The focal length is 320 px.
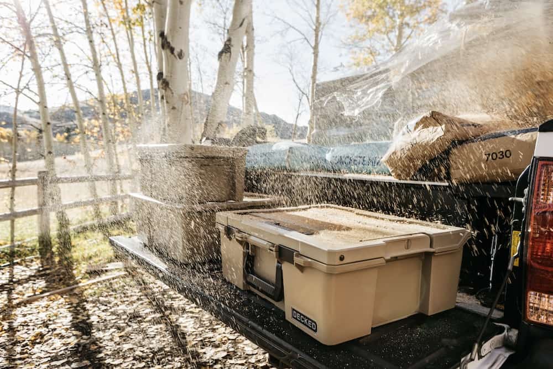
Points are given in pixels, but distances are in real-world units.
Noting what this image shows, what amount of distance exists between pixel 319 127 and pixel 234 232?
124 inches

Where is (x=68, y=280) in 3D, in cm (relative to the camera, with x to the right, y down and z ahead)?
(-261, 121, 408)

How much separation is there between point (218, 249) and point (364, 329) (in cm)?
123

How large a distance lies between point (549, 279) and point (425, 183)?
996 millimetres

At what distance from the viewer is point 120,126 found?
1819cm

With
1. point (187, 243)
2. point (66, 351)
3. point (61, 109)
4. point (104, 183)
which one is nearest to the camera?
point (187, 243)

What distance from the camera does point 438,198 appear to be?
5.69 ft

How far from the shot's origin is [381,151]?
2.56 m

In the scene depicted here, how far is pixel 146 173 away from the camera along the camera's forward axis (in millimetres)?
2564

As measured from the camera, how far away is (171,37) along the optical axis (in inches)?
152

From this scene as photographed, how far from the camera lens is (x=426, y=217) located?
1.80 metres

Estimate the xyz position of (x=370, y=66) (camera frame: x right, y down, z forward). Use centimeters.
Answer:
(119, -150, 410)

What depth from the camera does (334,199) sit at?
96.4 inches

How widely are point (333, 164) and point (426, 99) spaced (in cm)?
116

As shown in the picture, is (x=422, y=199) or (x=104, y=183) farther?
(x=104, y=183)

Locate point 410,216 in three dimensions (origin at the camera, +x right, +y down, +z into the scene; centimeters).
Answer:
(78, 18, 188)

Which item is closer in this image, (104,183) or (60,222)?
(60,222)

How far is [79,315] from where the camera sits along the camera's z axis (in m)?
3.12

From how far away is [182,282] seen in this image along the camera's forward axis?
1779mm

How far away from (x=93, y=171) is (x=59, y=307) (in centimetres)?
809

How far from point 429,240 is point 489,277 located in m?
0.50

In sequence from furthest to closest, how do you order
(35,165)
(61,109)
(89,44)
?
1. (35,165)
2. (61,109)
3. (89,44)
